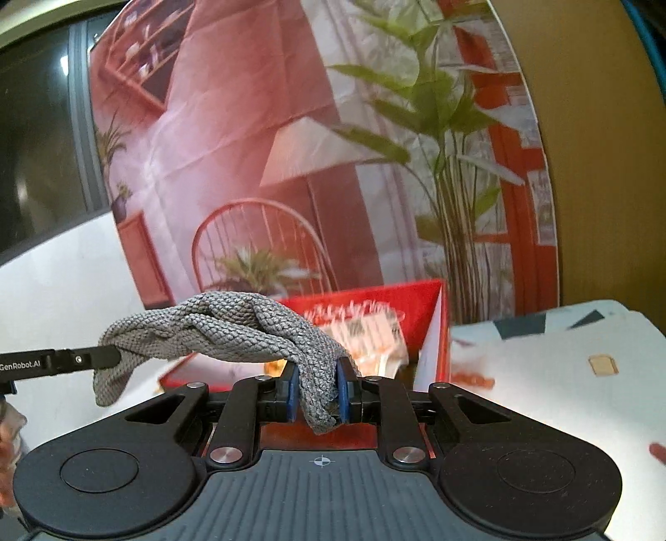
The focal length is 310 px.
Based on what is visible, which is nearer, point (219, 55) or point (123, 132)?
point (219, 55)

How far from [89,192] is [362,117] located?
126.2 cm

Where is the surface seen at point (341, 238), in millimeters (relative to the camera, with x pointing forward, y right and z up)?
(665, 47, 112)

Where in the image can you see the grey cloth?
[233,325]

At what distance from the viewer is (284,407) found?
0.091 m

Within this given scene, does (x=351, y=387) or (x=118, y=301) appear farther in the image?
(x=118, y=301)

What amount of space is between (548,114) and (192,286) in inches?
39.12

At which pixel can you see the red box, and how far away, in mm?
(424, 304), 395 mm

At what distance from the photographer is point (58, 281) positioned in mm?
933

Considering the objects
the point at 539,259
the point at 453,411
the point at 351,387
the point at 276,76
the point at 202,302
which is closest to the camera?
the point at 453,411

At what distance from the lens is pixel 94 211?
3.569 ft

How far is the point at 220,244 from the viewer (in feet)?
2.558

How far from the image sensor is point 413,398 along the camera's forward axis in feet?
0.291

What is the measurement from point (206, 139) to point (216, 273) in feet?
1.183

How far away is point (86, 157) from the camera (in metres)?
1.044

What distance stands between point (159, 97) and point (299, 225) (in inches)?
22.88

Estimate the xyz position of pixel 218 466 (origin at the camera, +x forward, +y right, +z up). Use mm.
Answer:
(53, -20, -36)

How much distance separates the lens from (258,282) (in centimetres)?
78.4

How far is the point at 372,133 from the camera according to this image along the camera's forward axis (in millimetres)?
553
